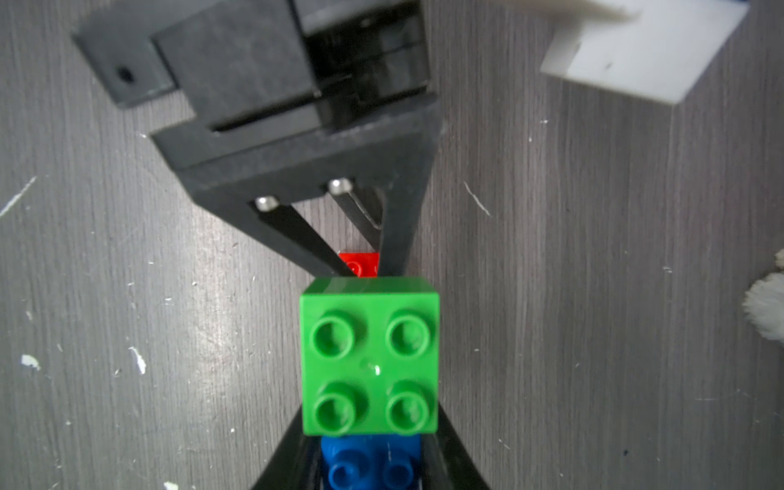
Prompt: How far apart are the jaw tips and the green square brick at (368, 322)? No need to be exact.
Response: 0.05m

